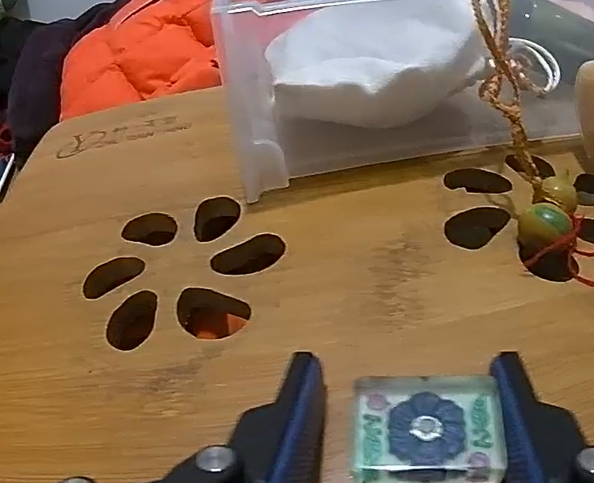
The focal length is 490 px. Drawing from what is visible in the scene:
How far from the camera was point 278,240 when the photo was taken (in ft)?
0.585

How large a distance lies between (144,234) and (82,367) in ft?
0.222

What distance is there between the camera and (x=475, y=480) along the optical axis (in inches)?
3.59

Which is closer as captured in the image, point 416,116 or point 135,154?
point 416,116

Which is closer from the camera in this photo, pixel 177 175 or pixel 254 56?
pixel 254 56

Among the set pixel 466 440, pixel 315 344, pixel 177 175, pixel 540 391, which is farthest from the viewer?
pixel 177 175

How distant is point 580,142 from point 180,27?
1.016 ft

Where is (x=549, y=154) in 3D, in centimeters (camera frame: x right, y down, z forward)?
(11.1, -3.9, 19.6)

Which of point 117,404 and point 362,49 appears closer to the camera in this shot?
point 117,404

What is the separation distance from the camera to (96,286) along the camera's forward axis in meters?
0.178

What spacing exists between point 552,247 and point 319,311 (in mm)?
78

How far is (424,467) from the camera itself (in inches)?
3.69

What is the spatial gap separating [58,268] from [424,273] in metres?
0.142

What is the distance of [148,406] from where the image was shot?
0.436ft

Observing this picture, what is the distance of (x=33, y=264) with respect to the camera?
0.188m

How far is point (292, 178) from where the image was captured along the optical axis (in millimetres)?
203

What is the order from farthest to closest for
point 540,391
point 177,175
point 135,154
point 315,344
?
point 135,154 → point 177,175 → point 315,344 → point 540,391

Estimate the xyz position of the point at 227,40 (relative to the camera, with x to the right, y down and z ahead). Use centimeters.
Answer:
(-2.5, -6.4, 15.1)

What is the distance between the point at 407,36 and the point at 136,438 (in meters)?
0.157

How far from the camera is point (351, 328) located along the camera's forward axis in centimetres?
14.4

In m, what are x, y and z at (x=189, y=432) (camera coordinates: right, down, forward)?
(-0.031, 0.051, 0.125)

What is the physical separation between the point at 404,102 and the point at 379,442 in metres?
0.129

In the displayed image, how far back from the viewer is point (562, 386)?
0.115 metres
